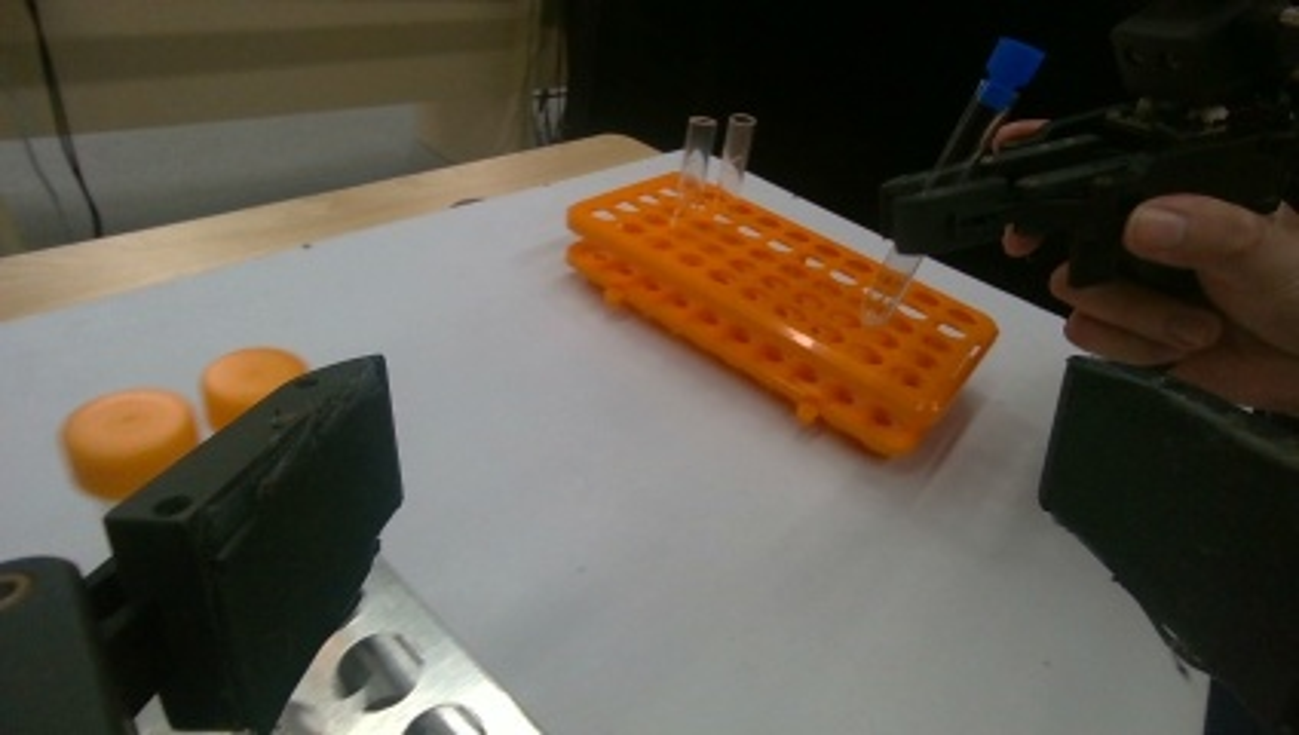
Is the orange cap @ (133, 430)'s pixel column index in the image higher than the blue cap @ (1015, 59)'s? no
Moving a pointer rightward across the image, is the blue cap @ (1015, 59) reached after the orange cap @ (133, 430)? yes
For a loop over y counting down from height-1 in top-left-origin pixel coordinates, which is reached first, the blue cap @ (1015, 59) or the orange cap @ (133, 430)? the orange cap
